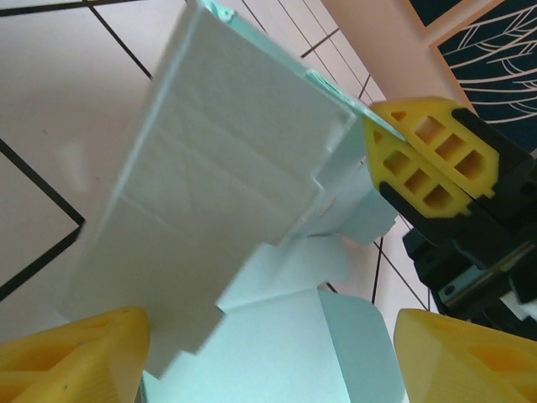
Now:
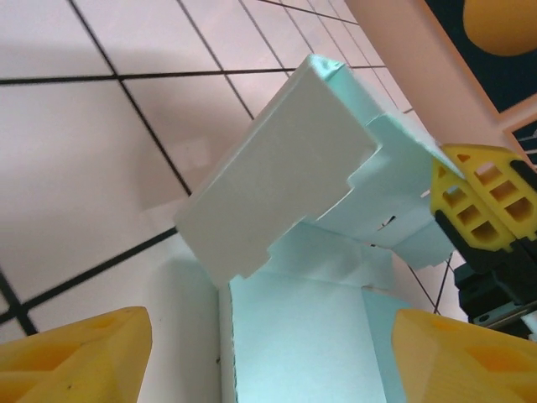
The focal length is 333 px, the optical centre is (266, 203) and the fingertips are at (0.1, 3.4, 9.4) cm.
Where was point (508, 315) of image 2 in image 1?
[475, 281]
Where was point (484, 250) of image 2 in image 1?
[441, 219]
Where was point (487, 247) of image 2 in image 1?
[444, 214]
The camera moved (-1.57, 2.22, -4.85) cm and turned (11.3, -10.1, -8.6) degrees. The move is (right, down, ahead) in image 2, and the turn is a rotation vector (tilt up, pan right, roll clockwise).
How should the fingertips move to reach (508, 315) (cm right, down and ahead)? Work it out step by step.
Match in image 1: (475, 281)
Lens distortion: small
Corrected for the turn = (475, 281) rotated by (-11.3, 10.1, 8.6) degrees = (569, 417)
Disparity in y = 417 - 315 = 102 px
Pixels from centre = 417 - 203 = 214 px
Depth = (focal length × move down - pixels from centre × move ahead) / disparity = (333 × 2.22 - 214 × (-4.85)) / 102 = (739.26 - (-1037.9)) / 102 = 1777.16 / 102 = 17.4 cm
Right of the camera ≈ 12.8 cm
Down from the camera ≈ 6.0 cm
From the fingertips = (right, down, depth) - fingertips = (12.8, 6.0, 17.4) - (0.1, 3.4, 9.4) = (12.7, 2.6, 8.0) cm
Between the fingers? no
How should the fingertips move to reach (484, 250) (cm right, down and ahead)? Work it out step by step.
Match in image 1: (441, 219)
Lens distortion: small
Corrected for the turn = (441, 219) rotated by (-11.3, 10.1, 8.6) degrees = (523, 328)
Disparity in y = 328 - 250 = 78 px
Pixels from centre = 328 - 203 = 125 px
Depth = (focal length × move down - pixels from centre × move ahead) / disparity = (333 × 2.22 - 125 × (-4.85)) / 78 = (739.26 - (-606.25)) / 78 = 1345.51 / 78 = 17.3 cm
Right of the camera ≈ 11.5 cm
Down from the camera ≈ 2.5 cm
From the fingertips = (right, down, depth) - fingertips = (11.5, 2.5, 17.3) - (0.1, 3.4, 9.4) = (11.4, -0.9, 7.9) cm
Between the fingers? no
